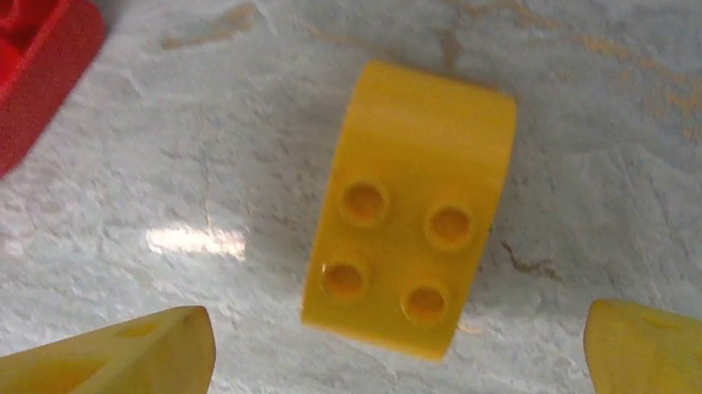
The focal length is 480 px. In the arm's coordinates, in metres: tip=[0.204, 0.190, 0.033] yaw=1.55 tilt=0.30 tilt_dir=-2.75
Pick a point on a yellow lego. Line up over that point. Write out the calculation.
Yellow lego: pixel (421, 161)
Spot straight below the gripper: (400, 325)
Gap right in the picture ≈ 0.004 m
Gap up in the picture ≈ 0.034 m
Picture right, in the arm's axes = (cos(yaw), sin(yaw)) = (cos(1.55), sin(1.55)) = (0.021, 1.000)
Picture up, in the arm's axes = (-sin(yaw), cos(yaw)) = (-1.000, 0.021)
Move = gap right · picture right + gap up · picture up = 0.004 · (0.021, 1.000) + 0.034 · (-1.000, 0.021) = (-0.034, 0.005) m
New position = tip + move = (0.204, 0.190) + (-0.034, 0.005) = (0.170, 0.195) m
Distance to move = √((-0.034)² + 0.005²) = 0.034 m
Lined up before the move (within 0.02 m)? 0.034 ≥ 0.02, so no
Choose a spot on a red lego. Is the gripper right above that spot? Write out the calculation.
Red lego: pixel (53, 32)
Spot straight below the gripper: (400, 325)
Gap right in the picture ≈ -0.067 m
Gap up in the picture ≈ 0.059 m
Picture right, in the arm's axes = (cos(yaw), sin(yaw)) = (cos(1.55), sin(1.55)) = (0.021, 1.000)
Picture up, in the arm's axes = (-sin(yaw), cos(yaw)) = (-1.000, 0.021)
Move = gap right · picture right + gap up · picture up = -0.067 · (0.021, 1.000) + 0.059 · (-1.000, 0.021) = (-0.060, -0.066) m
New position = tip + move = (0.204, 0.190) + (-0.060, -0.066) = (0.144, 0.124) m
Distance to move = √((-0.060)² + (-0.066)²) = 0.089 m
Lined up (within 0.02 m)? 0.089 ≥ 0.02, so no
